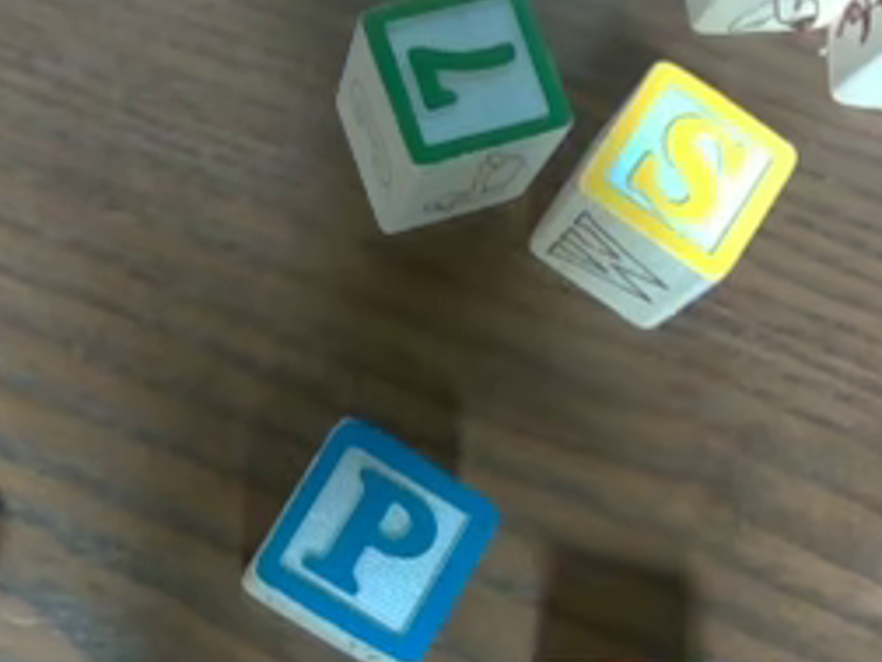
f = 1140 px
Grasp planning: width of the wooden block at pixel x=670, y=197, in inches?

1.2

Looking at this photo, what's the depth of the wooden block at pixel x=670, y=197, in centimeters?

19.3

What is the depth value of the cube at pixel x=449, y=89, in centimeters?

19.2

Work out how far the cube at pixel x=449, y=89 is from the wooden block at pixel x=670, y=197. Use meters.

0.042

